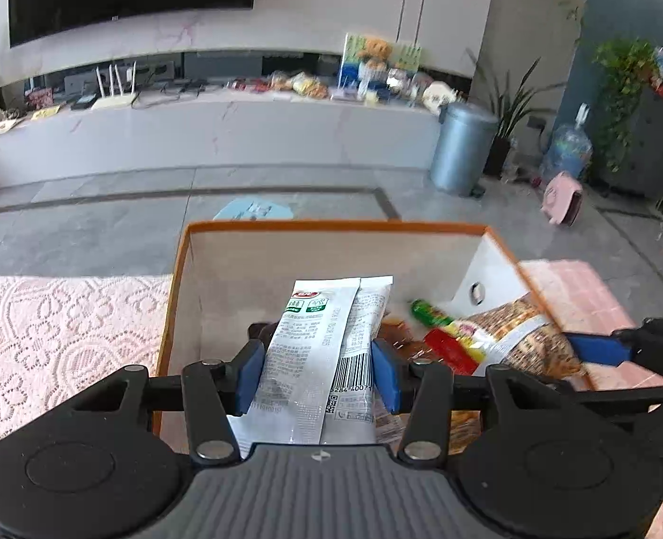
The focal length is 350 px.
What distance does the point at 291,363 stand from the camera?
0.469 ft

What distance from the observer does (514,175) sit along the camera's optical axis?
1814 millimetres

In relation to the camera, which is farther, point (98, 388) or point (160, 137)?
point (160, 137)

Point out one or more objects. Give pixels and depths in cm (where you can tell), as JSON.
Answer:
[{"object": "silver-white snack packet", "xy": [319, 345], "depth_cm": 14.8}, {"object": "orange box", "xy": [338, 227], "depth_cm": 30.5}, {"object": "pink lace cloth", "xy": [44, 336]}]

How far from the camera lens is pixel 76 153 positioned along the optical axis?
3.932ft

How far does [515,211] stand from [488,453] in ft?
5.660

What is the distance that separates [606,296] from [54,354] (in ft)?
2.569

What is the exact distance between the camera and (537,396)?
0.257ft

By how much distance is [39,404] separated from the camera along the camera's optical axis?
22.9cm

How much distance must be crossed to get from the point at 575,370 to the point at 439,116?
154.0 centimetres

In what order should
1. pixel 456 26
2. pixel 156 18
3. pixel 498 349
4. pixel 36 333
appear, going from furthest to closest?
pixel 456 26, pixel 156 18, pixel 36 333, pixel 498 349

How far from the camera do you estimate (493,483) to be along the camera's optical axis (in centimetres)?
5.0

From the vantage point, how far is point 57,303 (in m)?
0.318

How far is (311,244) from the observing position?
311 mm

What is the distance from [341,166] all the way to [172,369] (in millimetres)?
1470

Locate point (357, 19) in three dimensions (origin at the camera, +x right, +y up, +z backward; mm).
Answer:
(128, 1146, -1330)

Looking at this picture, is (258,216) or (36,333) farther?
(258,216)

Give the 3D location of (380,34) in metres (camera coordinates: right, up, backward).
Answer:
(0.241, 1.111, -1.399)
